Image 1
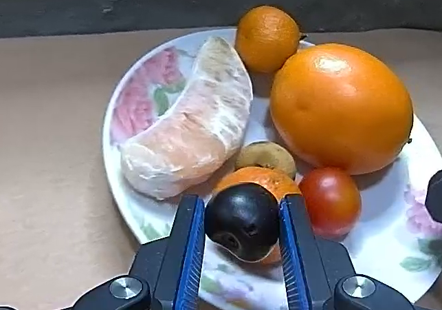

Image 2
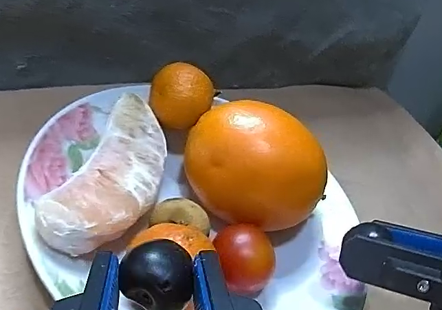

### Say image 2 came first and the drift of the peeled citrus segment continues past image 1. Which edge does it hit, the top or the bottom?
The top.

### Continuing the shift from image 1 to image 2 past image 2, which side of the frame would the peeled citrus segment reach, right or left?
Left.

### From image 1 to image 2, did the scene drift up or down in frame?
Down.

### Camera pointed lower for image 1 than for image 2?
Yes.

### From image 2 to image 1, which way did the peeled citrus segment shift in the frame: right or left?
Right.

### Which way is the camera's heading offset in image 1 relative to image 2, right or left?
Left.

